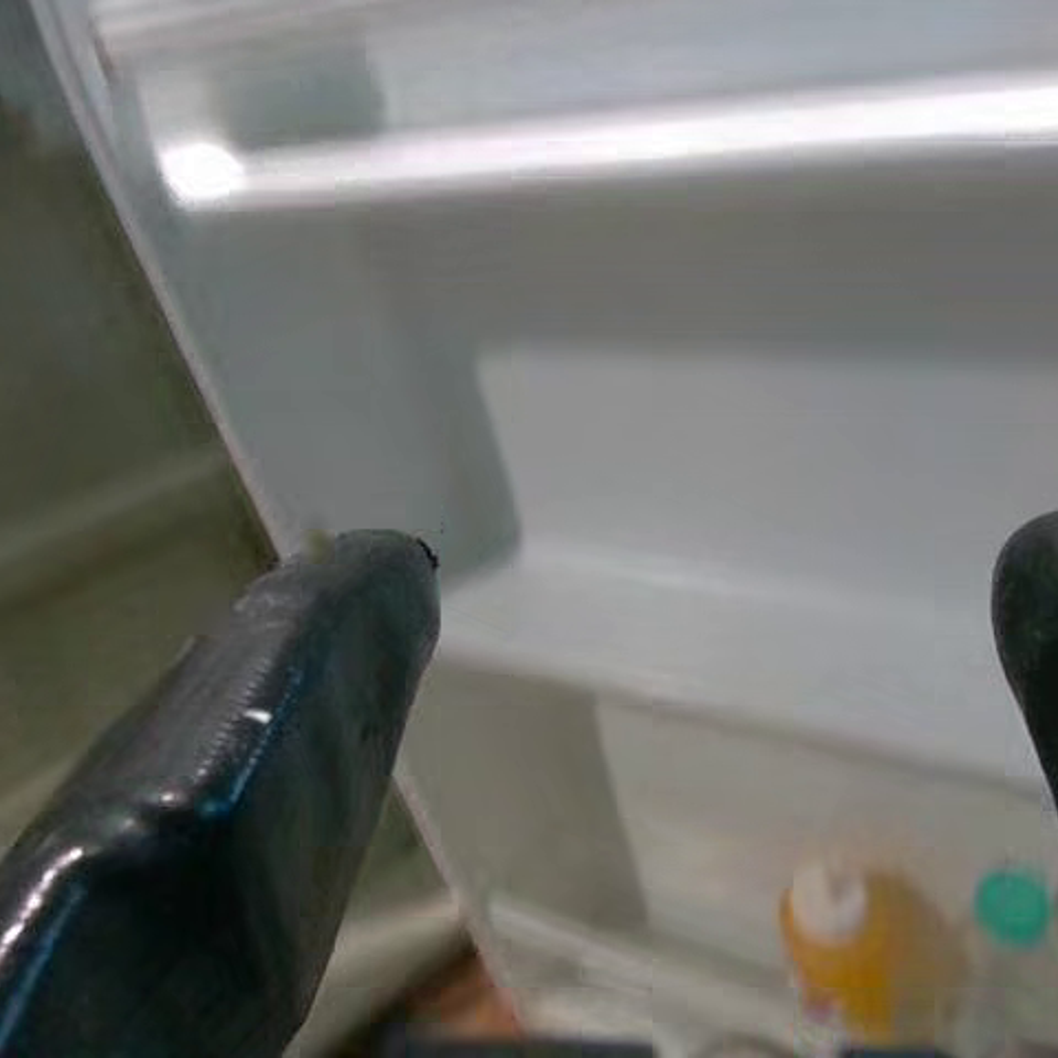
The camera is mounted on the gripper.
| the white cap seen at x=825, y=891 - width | 42 millimeters |
